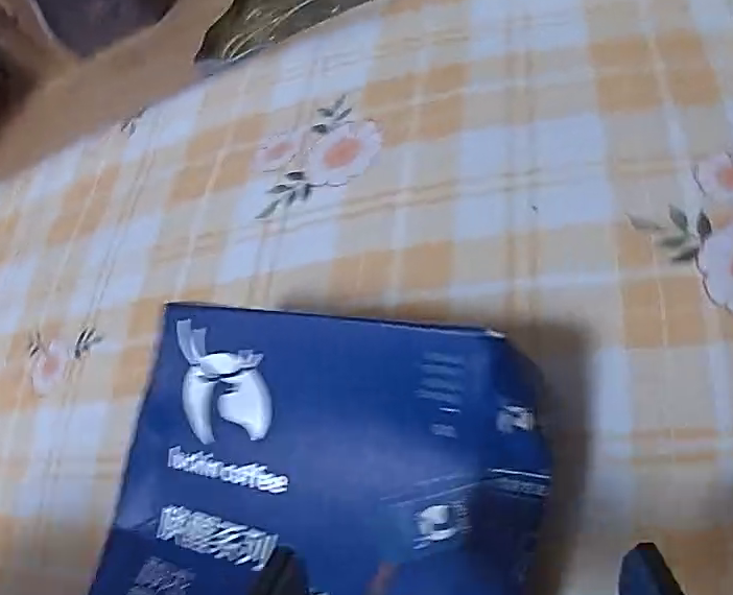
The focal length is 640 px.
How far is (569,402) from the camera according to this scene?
0.18 meters

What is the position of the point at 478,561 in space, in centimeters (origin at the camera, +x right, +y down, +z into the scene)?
(2.7, 6.5, 14.8)

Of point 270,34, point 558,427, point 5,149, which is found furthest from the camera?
point 5,149

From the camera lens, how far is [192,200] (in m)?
0.31

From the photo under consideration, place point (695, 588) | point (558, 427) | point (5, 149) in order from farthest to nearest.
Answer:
1. point (5, 149)
2. point (558, 427)
3. point (695, 588)

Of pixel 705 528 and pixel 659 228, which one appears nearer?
pixel 705 528

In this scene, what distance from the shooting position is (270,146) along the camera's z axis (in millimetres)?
304

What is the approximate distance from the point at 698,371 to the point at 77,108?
552mm

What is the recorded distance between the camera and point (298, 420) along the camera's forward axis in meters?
0.18

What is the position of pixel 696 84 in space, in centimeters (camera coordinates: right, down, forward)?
(12.6, -9.0, 22.3)

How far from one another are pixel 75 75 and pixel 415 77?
0.46 meters

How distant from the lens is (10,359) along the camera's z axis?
32.1cm

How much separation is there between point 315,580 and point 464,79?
0.698 feet

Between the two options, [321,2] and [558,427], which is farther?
[321,2]

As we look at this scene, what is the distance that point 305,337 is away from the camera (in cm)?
18.3

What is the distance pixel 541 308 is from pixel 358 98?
0.15 m

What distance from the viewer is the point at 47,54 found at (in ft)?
1.95

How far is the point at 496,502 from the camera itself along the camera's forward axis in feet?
0.50

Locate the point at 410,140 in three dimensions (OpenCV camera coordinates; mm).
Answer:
(17, -66, 265)

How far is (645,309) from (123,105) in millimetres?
442

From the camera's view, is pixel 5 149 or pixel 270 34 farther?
pixel 5 149

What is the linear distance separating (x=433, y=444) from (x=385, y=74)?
19.8cm

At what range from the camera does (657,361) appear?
17.4 centimetres
